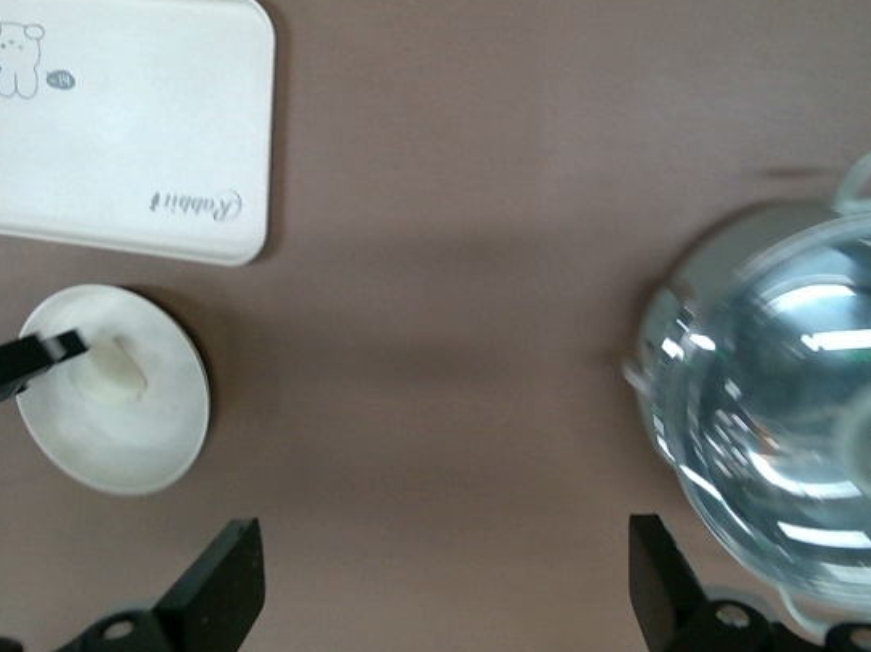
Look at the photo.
Question: Does reaching the pot @ 813,370 mean moving the hand left or right?
Answer: right

Question: Tool tip moves 24 inches along its heading. Still short of the pot @ 813,370 afterwards?
Answer: nope

